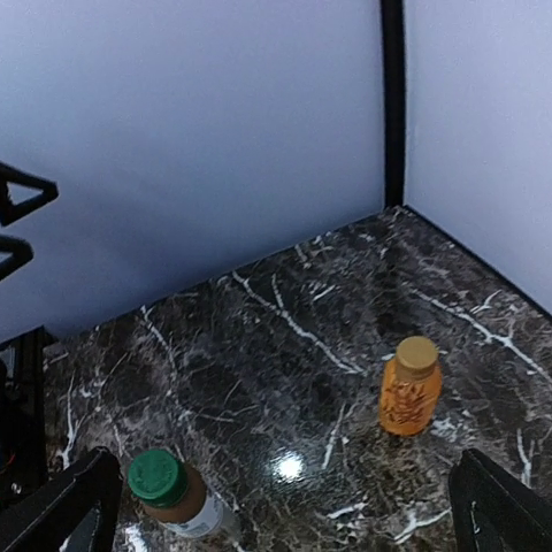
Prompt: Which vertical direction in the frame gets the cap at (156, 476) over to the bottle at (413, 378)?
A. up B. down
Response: A

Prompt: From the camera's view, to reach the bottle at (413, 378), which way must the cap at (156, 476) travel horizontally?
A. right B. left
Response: A

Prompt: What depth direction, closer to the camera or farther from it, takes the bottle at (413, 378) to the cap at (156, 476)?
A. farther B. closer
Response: B

